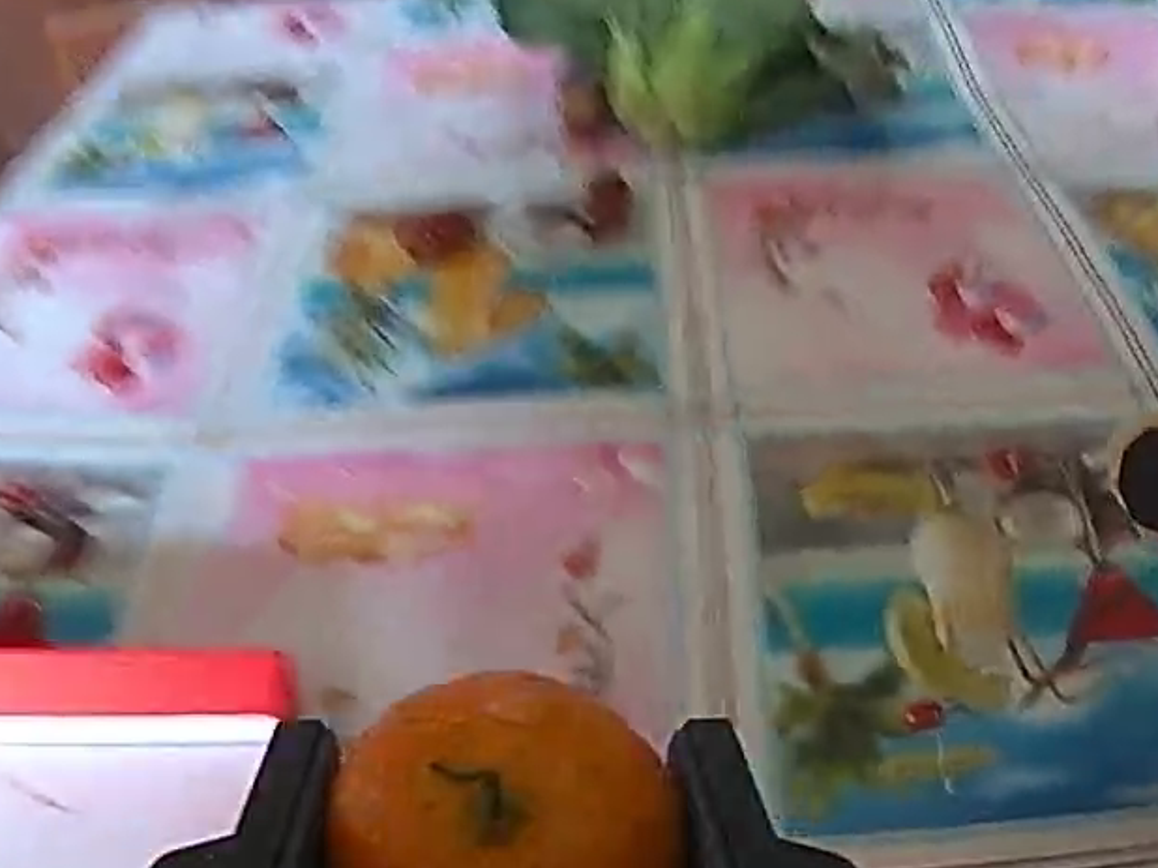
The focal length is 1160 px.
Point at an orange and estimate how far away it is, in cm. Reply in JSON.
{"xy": [503, 823], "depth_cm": 9.8}
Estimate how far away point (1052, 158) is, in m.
0.423
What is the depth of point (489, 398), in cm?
34.2
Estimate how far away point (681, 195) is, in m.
0.421
